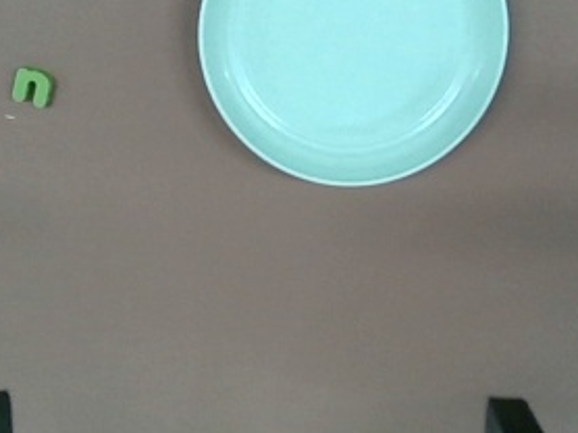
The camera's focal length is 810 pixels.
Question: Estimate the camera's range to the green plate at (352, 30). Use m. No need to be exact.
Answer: 0.52 meters

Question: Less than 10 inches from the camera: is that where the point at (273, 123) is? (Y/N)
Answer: N

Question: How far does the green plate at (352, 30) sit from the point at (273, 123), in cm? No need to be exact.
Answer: 8 centimeters

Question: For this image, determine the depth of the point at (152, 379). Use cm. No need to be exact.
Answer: 63 centimeters

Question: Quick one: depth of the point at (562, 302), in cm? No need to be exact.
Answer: 60 centimeters

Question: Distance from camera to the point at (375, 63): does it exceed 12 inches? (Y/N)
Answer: Y

